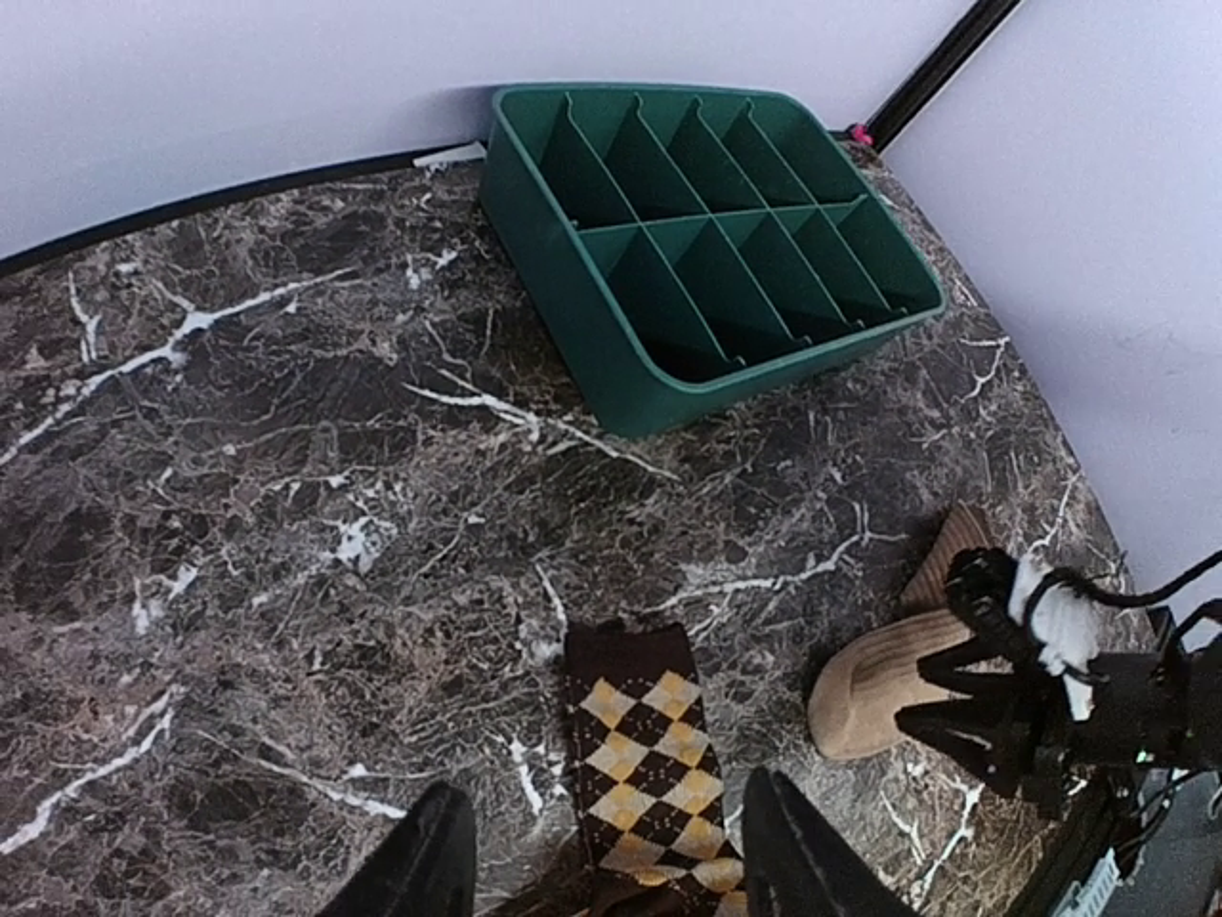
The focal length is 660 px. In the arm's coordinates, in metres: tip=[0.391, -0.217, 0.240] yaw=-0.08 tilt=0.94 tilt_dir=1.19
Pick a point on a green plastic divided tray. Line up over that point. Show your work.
Green plastic divided tray: pixel (711, 258)
Where the gripper would land: (428, 773)
Offset right in the picture ≈ 0.149 m
Offset up in the picture ≈ 0.311 m
Picture right, in the arm's axes = (cos(yaw), sin(yaw)) = (cos(-0.08), sin(-0.08)) = (0.997, -0.080)
Picture up, in the arm's axes = (-sin(yaw), cos(yaw)) = (0.080, 0.997)
Move = offset right × picture right + offset up × picture up = 0.149 × (0.997, -0.080) + 0.311 × (0.080, 0.997) = (0.173, 0.298) m
Target = tip + move = (0.391, -0.217) + (0.173, 0.298) = (0.564, 0.081) m
Distance to move = √(0.173² + 0.298²) = 0.345 m
Lined up already (within 0.02 m)? 0.345 ≥ 0.02, so no
